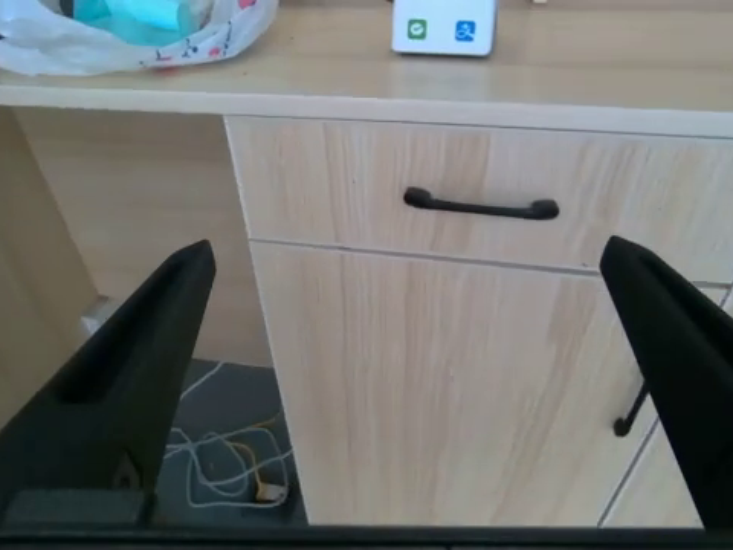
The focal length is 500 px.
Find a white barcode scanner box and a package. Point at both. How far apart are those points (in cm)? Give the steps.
White barcode scanner box: pixel (446, 28), depth ~ 45.0 cm
Package: pixel (96, 52), depth ~ 43.1 cm
Offset in the image plane ~ 30.9 cm
Depth offset = 45.0 - 43.1 = 1.9 cm
Distance = sqrt(offset in the image plane**2 + depth offset**2) = sqrt(30.9**2 + 1.9**2) = 31.0 cm
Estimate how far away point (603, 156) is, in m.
0.38
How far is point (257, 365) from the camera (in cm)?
136.4
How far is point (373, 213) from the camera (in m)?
0.44
